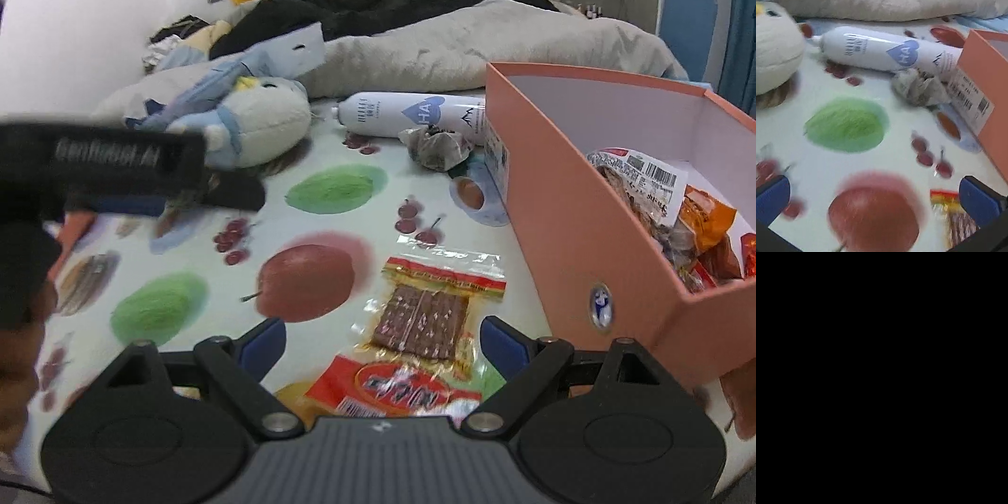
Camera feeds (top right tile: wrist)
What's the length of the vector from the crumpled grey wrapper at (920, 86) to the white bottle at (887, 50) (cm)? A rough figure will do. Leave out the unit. 8
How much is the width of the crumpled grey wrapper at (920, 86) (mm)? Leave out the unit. 48
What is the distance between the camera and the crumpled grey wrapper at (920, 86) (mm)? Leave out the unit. 358
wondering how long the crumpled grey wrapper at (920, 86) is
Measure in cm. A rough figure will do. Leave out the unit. 8
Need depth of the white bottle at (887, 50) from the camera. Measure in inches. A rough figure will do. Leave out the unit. 15
